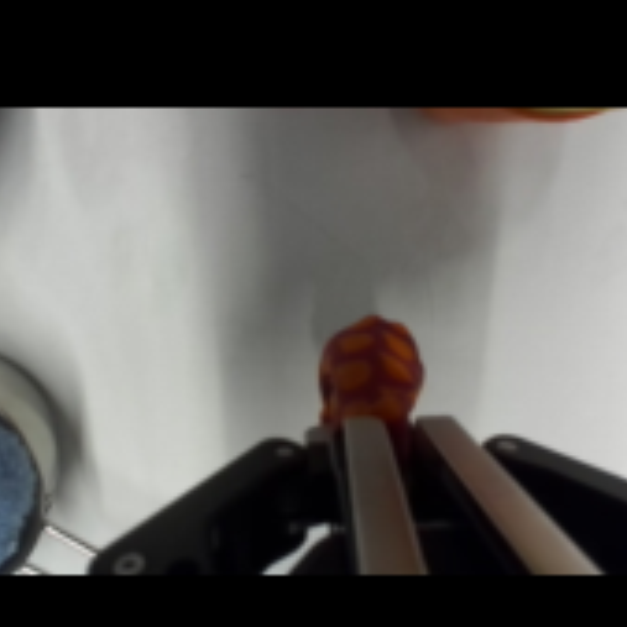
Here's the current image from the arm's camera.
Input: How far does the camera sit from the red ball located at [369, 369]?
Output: That's 13.7 cm.
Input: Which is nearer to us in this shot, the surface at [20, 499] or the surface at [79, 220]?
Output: The surface at [20, 499], by the look of it.
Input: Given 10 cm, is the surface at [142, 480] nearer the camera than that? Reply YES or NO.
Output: NO
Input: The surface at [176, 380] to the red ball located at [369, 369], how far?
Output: It comes to 13.0 cm.
